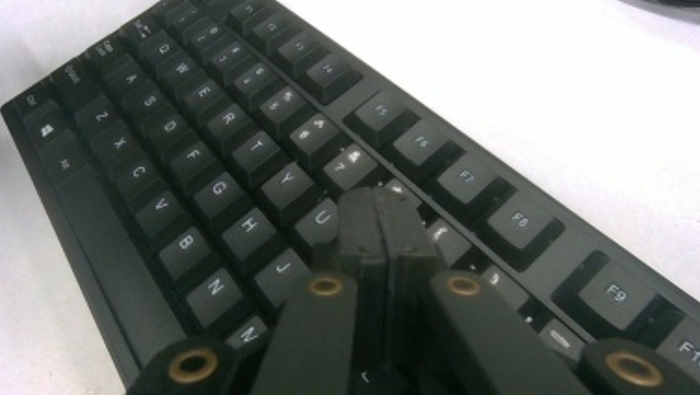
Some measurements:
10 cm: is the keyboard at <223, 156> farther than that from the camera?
Yes.
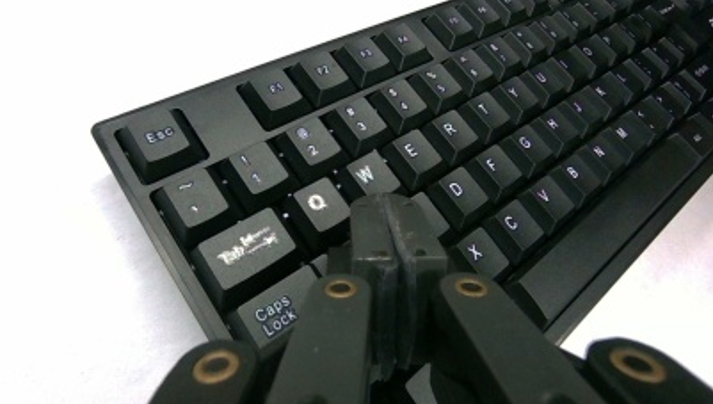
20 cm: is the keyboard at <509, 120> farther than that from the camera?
No.
